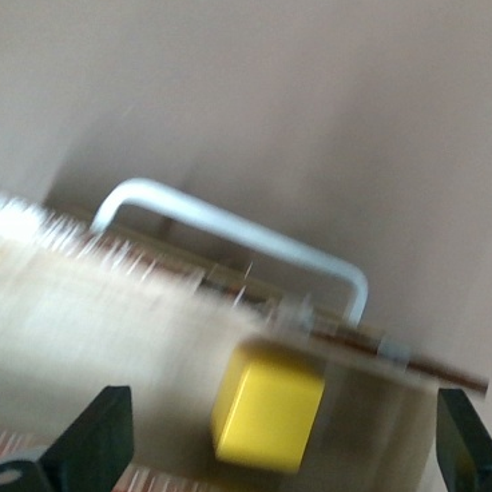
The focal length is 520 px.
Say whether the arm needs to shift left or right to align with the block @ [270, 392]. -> Left
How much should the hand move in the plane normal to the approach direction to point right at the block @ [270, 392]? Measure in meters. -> 0.017 m to the left, then 0.054 m down
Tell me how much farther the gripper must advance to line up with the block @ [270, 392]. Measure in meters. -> 0.123 m
